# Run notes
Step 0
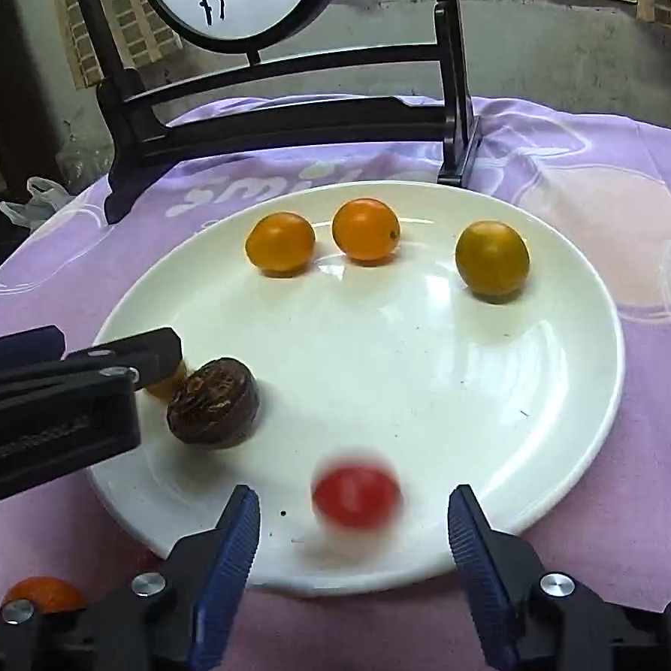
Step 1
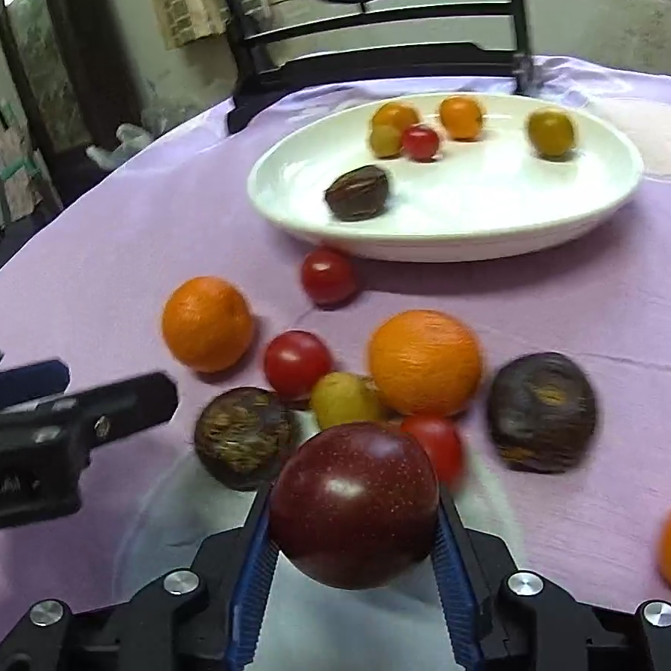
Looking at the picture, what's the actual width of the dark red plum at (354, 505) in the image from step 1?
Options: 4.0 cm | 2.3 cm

4.0 cm

